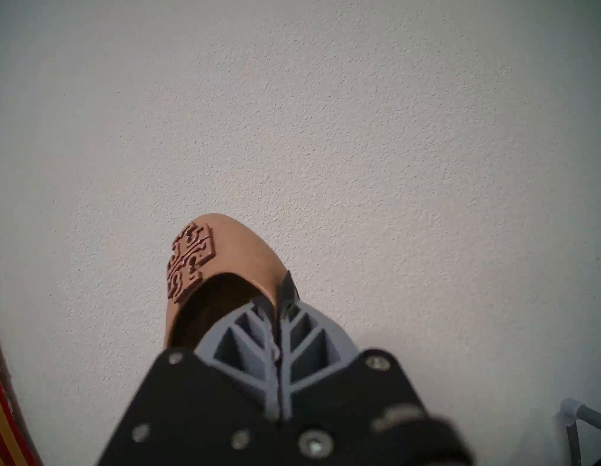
Q: how far the spot at (213, 69) from the spot at (95, 360)
Measure in centimeters. Format: JSON
A: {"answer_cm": 41.7}
Q: Estimate how far from the lens the spot at (430, 120) is. Measure in centimeters. Format: JSON
A: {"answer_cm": 32.3}
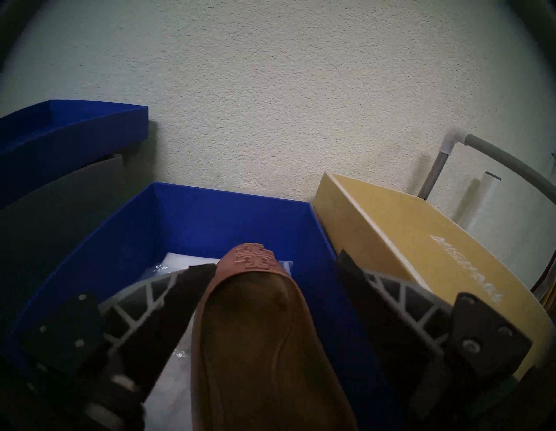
Q: how far the spot at (180, 20) from the spot at (383, 320)
Measure in centimeters. Format: JSON
A: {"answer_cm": 30.5}
Q: Estimate how far from the lens the spot at (383, 320) is. Measure in centimeters. Format: JSON
A: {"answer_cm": 7.7}
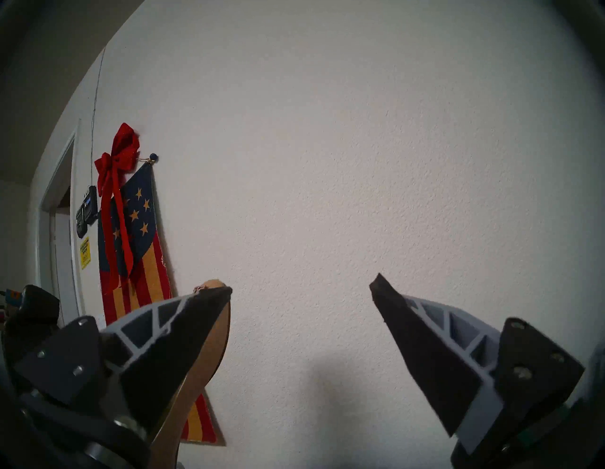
Q: how far the spot at (335, 356) from the spot at (181, 275)
Measure in centimeters. Format: JSON
A: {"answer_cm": 37.6}
Q: Estimate how far from the lens the spot at (335, 356) is. Measure in centimeters. Format: JSON
A: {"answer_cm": 35.0}
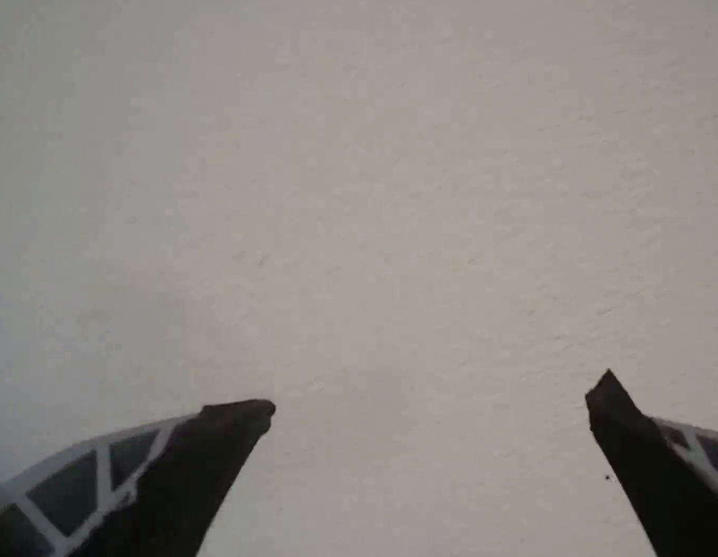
Q: how far the spot at (346, 552) from the spot at (39, 124)
Measure in centimeters. Format: JSON
A: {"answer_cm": 26.6}
Q: Estimate how far from the lens the spot at (431, 286) is. Measure in centimeters. Format: JSON
A: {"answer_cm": 22.7}
